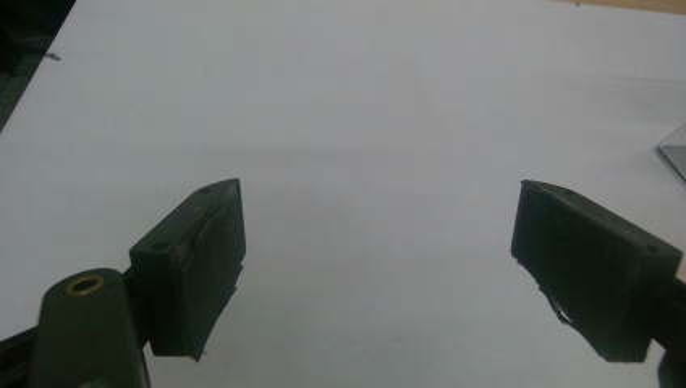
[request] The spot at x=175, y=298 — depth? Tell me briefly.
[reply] Along the camera's viewing axis, the spot at x=175, y=298 is 2.4 inches out.
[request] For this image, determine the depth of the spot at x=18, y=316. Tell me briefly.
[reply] The depth of the spot at x=18, y=316 is 4.4 inches.
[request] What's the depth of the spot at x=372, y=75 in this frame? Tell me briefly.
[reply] In camera coordinates, the spot at x=372, y=75 has a depth of 8.9 inches.
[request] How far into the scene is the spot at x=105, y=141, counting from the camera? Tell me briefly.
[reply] The spot at x=105, y=141 sits 6.3 inches from the camera.
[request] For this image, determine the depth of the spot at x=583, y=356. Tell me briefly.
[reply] In camera coordinates, the spot at x=583, y=356 has a depth of 5.5 inches.
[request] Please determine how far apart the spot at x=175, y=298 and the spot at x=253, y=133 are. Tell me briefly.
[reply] The straight-line distance between the spot at x=175, y=298 and the spot at x=253, y=133 is 5.0 inches.
